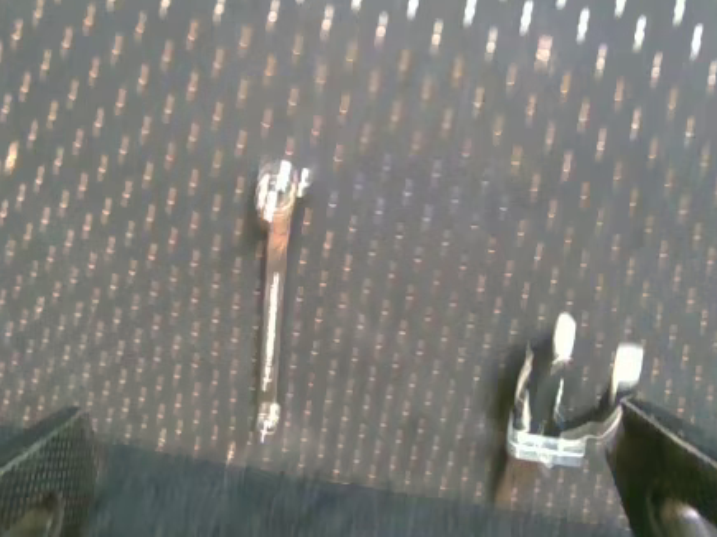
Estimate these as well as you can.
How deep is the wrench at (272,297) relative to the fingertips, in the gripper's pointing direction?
19.3 cm or so.
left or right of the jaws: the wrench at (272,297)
That's left.
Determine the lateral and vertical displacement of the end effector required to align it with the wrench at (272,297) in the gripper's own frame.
Move the gripper 5.3 cm left and 9.5 cm down.
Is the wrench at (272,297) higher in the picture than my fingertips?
Yes.
